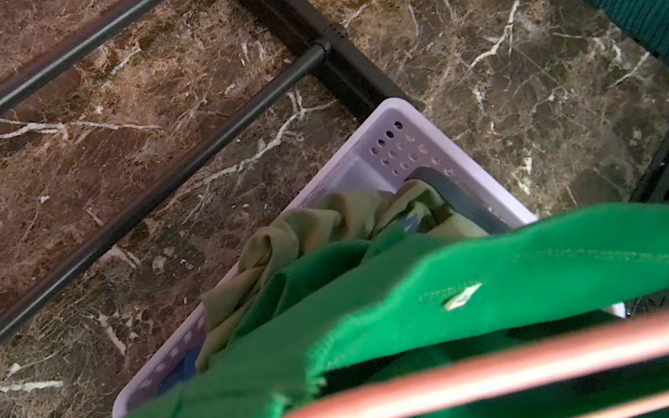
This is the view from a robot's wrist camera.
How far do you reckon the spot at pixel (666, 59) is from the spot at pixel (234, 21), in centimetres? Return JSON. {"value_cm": 60.8}
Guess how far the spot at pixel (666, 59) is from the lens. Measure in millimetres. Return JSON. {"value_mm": 718}
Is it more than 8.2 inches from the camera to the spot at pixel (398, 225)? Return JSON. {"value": true}
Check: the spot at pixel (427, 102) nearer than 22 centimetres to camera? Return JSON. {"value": false}
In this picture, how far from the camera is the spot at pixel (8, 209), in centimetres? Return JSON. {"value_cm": 32.0}
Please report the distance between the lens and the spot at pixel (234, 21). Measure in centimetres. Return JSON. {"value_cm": 46.6}
